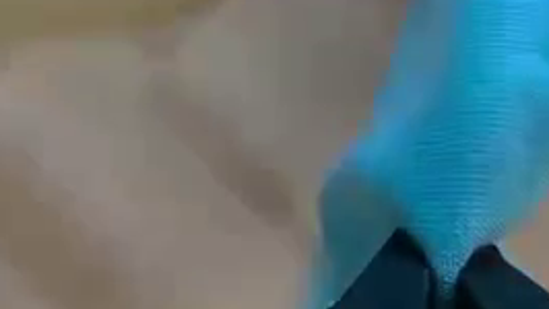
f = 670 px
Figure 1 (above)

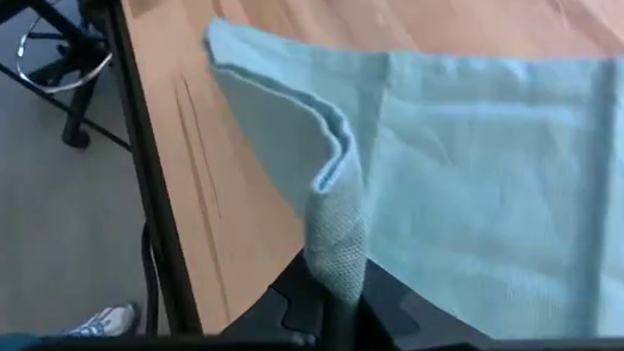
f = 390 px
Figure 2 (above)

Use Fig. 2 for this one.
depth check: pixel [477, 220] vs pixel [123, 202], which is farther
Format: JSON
{"answer": "pixel [123, 202]"}

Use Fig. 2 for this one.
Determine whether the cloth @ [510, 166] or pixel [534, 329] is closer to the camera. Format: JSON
{"answer": "pixel [534, 329]"}

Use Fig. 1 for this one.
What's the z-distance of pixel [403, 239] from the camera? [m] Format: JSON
{"answer_m": 0.096}

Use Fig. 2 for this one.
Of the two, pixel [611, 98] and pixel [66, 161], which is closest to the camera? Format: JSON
{"answer": "pixel [611, 98]"}

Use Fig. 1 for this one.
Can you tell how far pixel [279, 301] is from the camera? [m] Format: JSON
{"answer_m": 0.265}

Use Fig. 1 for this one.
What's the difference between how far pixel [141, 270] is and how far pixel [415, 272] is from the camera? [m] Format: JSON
{"answer_m": 0.186}

